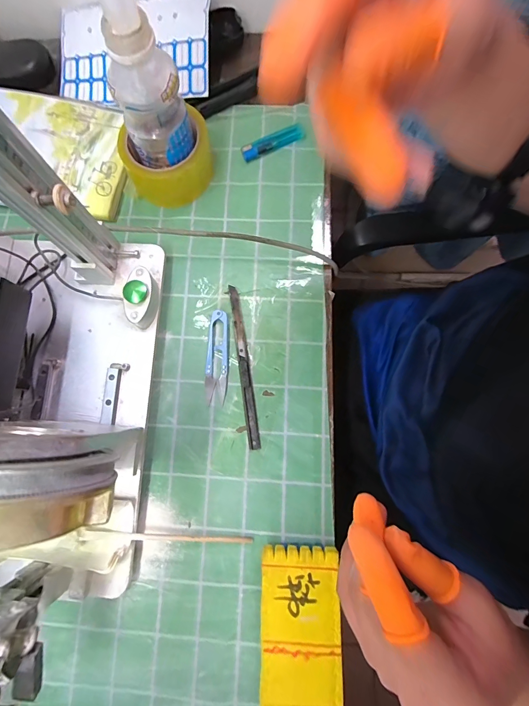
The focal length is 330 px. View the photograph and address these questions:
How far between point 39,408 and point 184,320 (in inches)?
6.69

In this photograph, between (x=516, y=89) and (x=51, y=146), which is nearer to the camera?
(x=516, y=89)

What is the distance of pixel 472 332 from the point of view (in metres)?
0.353

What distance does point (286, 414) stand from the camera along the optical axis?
344 millimetres

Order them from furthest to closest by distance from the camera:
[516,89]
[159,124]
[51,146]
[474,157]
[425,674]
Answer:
[51,146] → [159,124] → [474,157] → [516,89] → [425,674]

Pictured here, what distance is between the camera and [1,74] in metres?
0.395

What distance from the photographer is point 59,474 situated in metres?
0.164

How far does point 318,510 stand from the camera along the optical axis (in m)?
0.329

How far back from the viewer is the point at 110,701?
0.297m

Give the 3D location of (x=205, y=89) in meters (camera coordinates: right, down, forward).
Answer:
(-0.072, -0.317, 0.392)

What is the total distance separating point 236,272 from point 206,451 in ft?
0.648

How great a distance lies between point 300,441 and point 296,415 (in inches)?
1.01

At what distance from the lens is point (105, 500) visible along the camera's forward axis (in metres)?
0.200

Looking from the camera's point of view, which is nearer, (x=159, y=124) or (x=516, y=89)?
(x=516, y=89)

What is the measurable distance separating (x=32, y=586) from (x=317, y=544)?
243 mm

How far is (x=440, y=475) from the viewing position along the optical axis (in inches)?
12.37

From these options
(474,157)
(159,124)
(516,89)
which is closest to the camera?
(516,89)

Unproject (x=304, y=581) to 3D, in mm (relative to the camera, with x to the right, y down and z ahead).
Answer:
(34, 202, 297)

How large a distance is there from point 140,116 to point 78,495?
32.1 cm

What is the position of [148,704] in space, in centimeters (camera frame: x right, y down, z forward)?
(-10.5, 31.8, 29.4)

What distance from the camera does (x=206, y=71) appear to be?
1.274 feet

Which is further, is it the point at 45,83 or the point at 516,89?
the point at 45,83

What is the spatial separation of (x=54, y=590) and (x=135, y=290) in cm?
27.1
